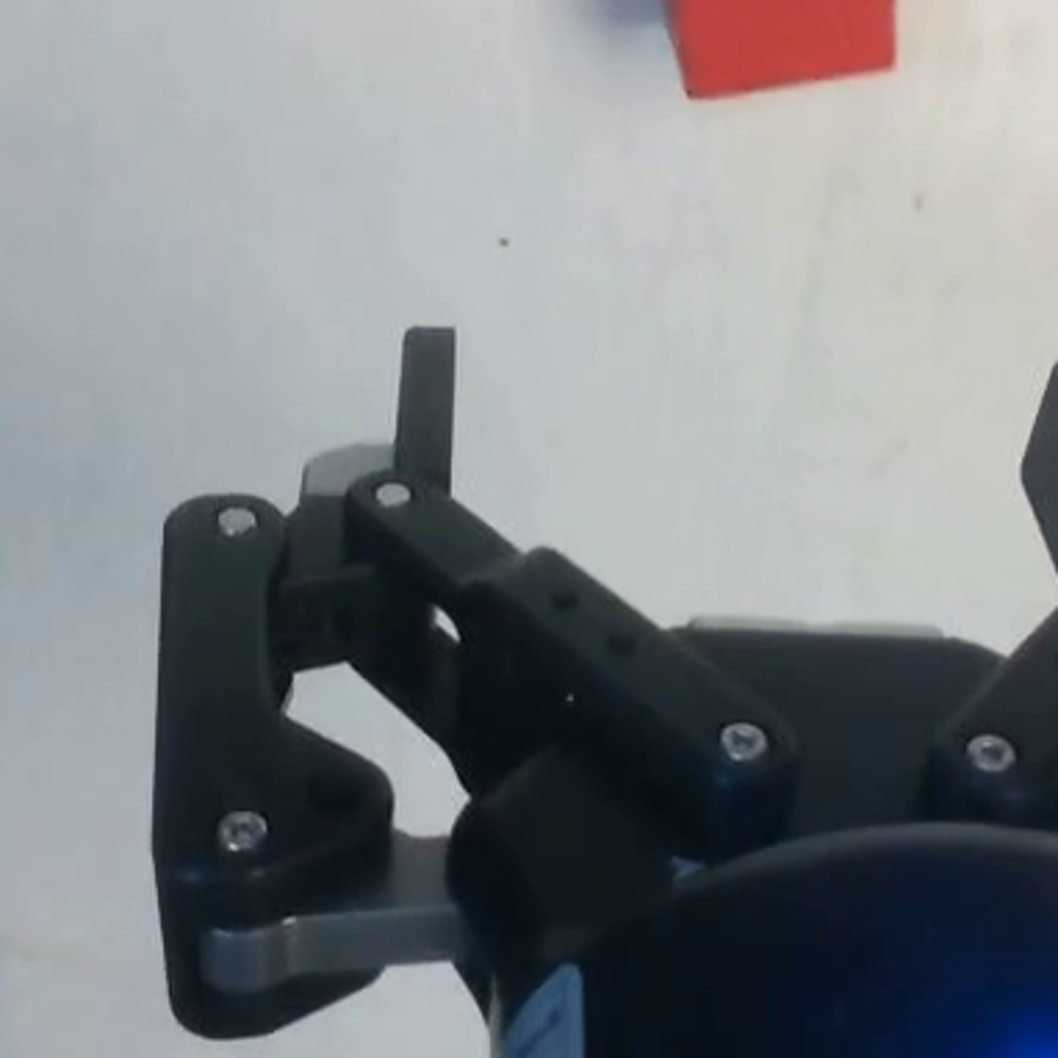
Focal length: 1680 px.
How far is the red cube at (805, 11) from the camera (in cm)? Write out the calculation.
Physical size ≈ 4.9 cm
Endpoints: (671, 11), (893, 11)
Apparent size = 893 - 671 = 222 px
Distance from the camera = focal length · physical size / apparent size = 1680 · 4.9 / 222 = 37.1 cm
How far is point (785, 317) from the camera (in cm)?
47.8
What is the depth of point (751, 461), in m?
0.511
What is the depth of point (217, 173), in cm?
44.3
